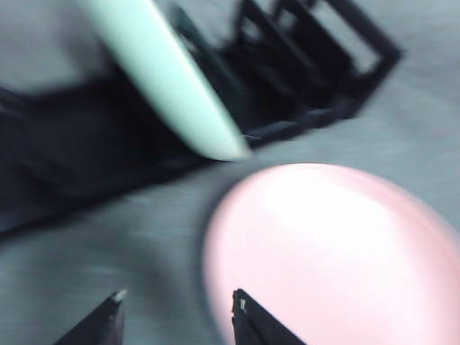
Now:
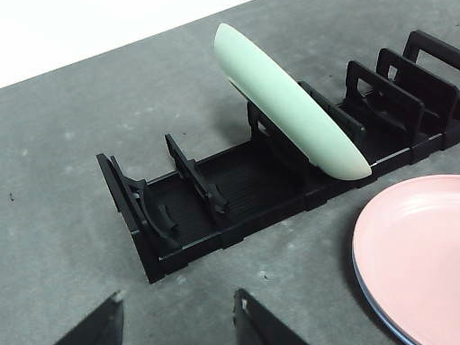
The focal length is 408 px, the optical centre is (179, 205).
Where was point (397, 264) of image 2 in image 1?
[251, 266]
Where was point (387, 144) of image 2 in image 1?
[266, 111]
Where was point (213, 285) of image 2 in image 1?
[22, 281]
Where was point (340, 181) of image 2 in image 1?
[206, 153]
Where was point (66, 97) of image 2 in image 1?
out of view
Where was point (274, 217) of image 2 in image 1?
[119, 191]
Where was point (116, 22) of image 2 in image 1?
out of view
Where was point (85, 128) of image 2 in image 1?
out of view
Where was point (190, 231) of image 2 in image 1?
[0, 198]
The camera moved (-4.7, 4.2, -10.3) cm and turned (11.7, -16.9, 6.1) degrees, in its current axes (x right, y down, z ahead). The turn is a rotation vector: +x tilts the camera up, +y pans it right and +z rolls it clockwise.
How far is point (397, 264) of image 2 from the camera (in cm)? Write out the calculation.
Match in image 1: (251, 266)
Lens distortion: small
Without the rotation = (251, 266) rotated by (-11.7, 16.9, -6.1) degrees = (407, 351)
Parallax in y = 351 − 264 = 87 px
Pixels from centre = 351 − 205 = 146 px
Depth = (focal length × move down − pixels from centre × move ahead) / parallax = (408 × 4.2 − 146 × (-10.3)) / 87 = (1713.6 − (-1503.8)) / 87 = 3217.4 / 87 = 37.0 cm
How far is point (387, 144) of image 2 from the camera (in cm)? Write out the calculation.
Match in image 1: (266, 111)
Lens distortion: small
Without the rotation = (266, 111) rotated by (-11.7, 16.9, -6.1) degrees = (392, 175)
Parallax in y = 175 − 144 = 31 px
Pixels from centre = 175 − 205 = -30 px
Depth = (focal length × move down − pixels from centre × move ahead) / parallax = (408 × 4.2 − (-30) × (-10.3)) / 31 = (1713.6 − 309) / 31 = 1404.6 / 31 = 45.3 cm
